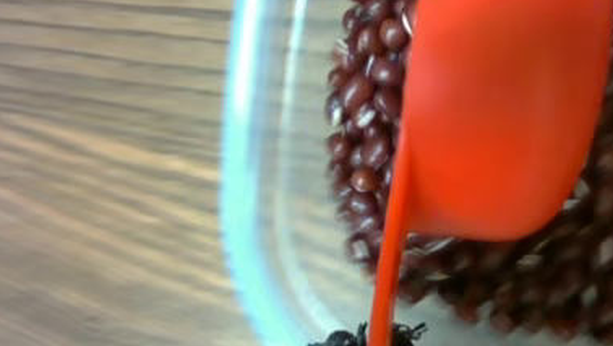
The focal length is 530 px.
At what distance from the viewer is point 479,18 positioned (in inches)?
3.46

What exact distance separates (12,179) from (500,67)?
0.209 m

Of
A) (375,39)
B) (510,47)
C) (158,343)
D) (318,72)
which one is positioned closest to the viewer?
(510,47)

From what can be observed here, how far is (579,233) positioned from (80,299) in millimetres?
195

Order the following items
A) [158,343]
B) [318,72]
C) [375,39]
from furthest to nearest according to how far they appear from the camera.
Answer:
[158,343] → [318,72] → [375,39]

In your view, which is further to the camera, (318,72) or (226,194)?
(226,194)

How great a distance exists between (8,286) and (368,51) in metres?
0.198

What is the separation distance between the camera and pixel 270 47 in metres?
0.173

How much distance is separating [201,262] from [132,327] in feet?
0.151

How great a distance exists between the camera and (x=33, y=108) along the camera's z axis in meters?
0.219

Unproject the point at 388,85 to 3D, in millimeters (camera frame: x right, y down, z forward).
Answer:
(20, -21, 124)

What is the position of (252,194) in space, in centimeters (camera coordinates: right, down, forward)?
(-1.8, 0.7, 18.6)

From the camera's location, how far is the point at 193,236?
0.200 metres

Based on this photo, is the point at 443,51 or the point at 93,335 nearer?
the point at 443,51

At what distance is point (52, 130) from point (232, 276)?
0.298 feet

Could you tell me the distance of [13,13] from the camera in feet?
0.702

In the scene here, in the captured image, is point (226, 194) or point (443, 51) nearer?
point (443, 51)

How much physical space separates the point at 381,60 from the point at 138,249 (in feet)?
0.429

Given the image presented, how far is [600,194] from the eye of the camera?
0.112m

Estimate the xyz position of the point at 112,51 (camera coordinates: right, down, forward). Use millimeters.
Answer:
(-68, -44, 199)

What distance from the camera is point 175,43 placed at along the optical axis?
18.8 cm

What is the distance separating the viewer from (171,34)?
0.617 ft

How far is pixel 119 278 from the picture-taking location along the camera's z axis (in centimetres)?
21.8
